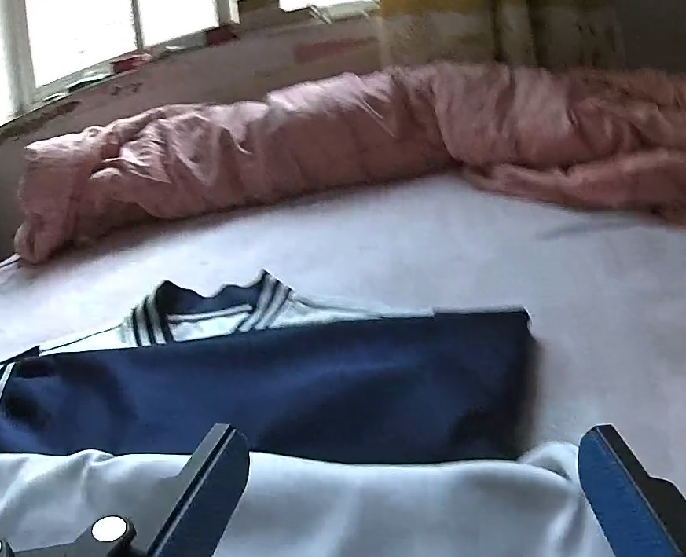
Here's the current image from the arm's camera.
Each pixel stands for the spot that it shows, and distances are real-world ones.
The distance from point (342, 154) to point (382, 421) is 651 millimeters.
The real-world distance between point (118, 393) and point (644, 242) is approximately 560 millimeters.
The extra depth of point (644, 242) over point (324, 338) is 105 millimeters.
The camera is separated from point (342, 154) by 855 millimeters.
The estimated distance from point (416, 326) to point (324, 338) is 70 millimeters.
